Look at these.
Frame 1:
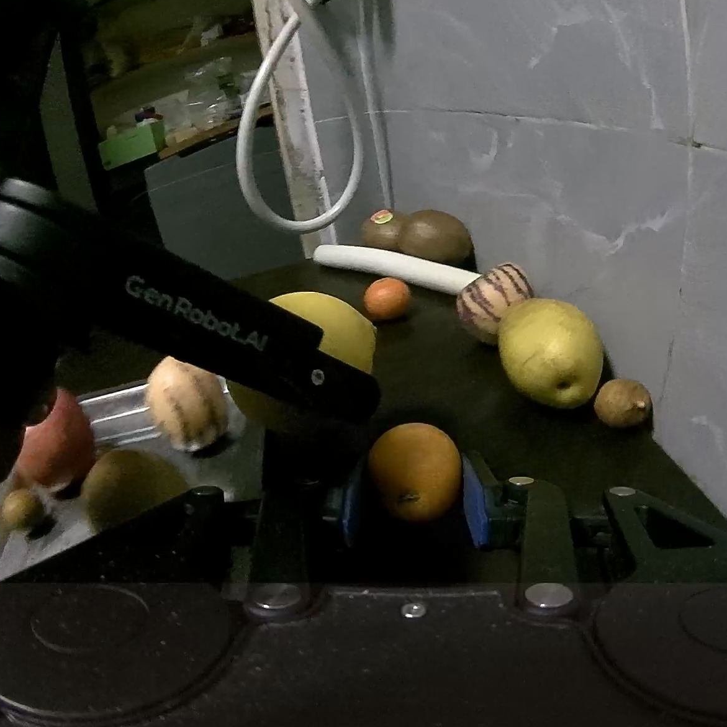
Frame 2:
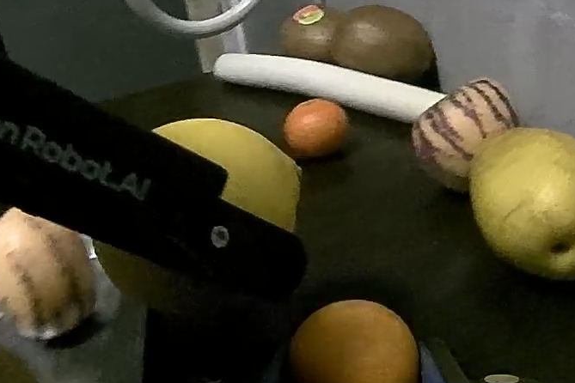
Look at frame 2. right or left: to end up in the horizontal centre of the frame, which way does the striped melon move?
left
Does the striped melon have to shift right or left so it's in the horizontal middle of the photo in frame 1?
left
